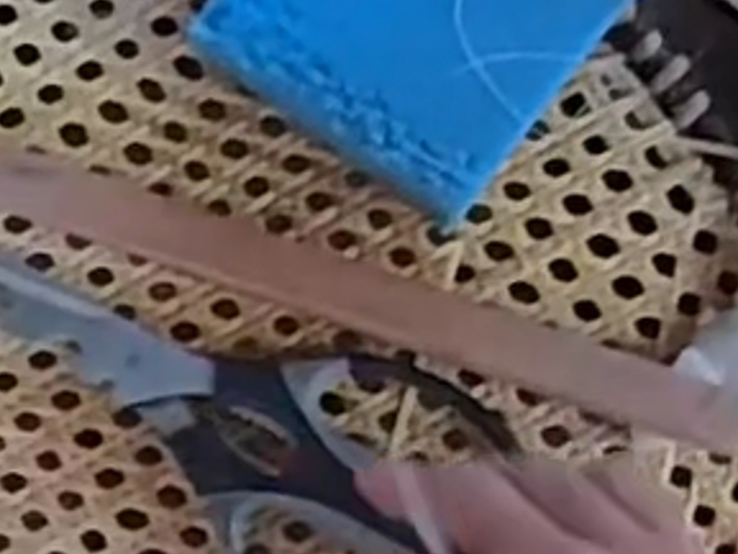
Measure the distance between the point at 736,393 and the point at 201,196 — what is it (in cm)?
16.3

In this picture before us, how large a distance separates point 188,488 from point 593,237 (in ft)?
0.458

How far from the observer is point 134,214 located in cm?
47.9

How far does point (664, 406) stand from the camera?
479 mm

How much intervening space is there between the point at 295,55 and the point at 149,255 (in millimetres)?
81

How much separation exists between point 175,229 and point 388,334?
7.0 centimetres

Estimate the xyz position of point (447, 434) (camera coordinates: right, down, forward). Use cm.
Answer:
(2.3, 4.6, 48.2)

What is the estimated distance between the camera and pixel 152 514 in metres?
0.474

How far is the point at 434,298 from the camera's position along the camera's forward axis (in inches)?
19.08

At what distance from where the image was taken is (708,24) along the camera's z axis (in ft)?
1.553

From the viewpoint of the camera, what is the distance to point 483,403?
0.482m

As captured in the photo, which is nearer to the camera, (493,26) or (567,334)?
(493,26)

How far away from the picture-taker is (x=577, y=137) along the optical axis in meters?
0.490

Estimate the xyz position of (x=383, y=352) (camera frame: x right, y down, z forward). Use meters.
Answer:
(0.004, 0.022, 0.484)

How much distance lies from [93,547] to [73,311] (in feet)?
0.231

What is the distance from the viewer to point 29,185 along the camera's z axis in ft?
1.562

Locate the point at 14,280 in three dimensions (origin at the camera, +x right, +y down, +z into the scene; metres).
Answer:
(-0.104, 0.001, 0.474)

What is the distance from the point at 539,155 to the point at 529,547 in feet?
0.517

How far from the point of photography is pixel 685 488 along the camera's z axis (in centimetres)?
49.1
